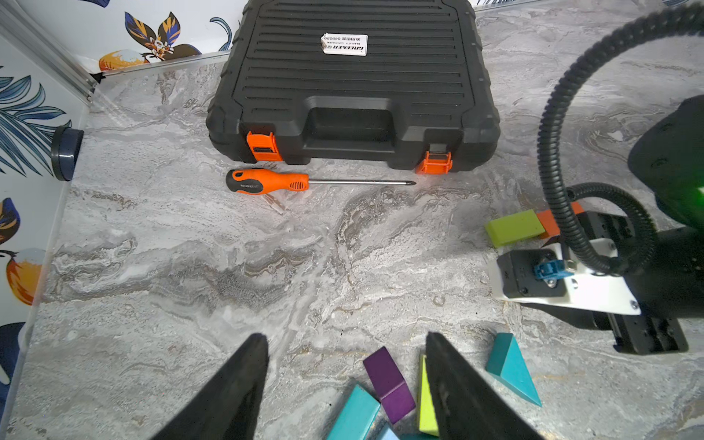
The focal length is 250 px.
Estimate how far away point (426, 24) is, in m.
0.366
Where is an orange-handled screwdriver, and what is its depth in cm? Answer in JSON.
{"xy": [274, 181], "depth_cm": 33.1}
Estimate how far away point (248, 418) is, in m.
0.081
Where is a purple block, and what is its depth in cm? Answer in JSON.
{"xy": [388, 377], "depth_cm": 24.4}
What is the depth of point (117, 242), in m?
0.329
